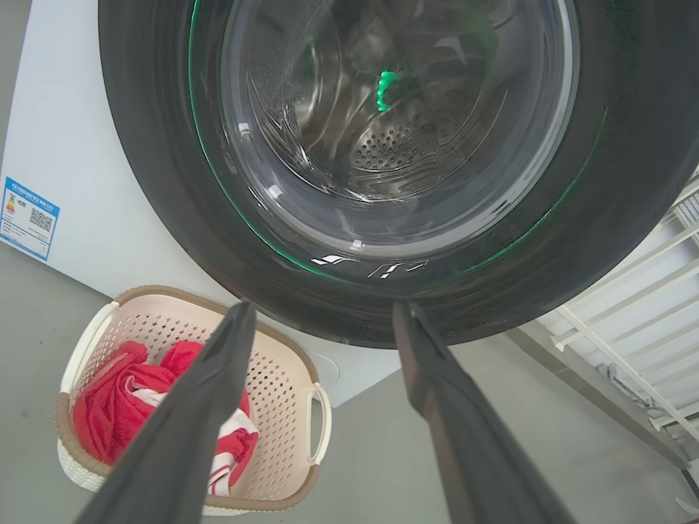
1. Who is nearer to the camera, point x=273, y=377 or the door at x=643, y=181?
the door at x=643, y=181
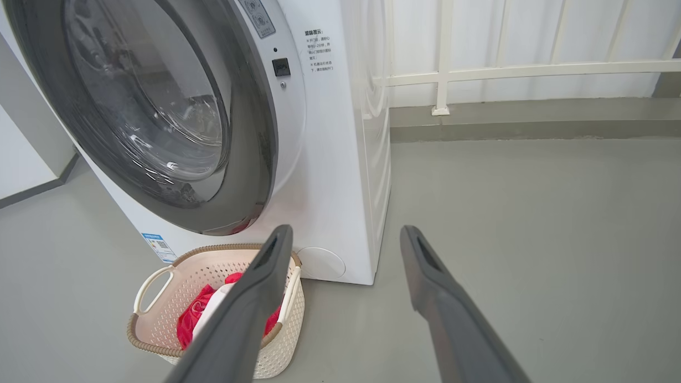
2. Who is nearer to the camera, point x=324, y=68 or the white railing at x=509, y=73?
point x=324, y=68
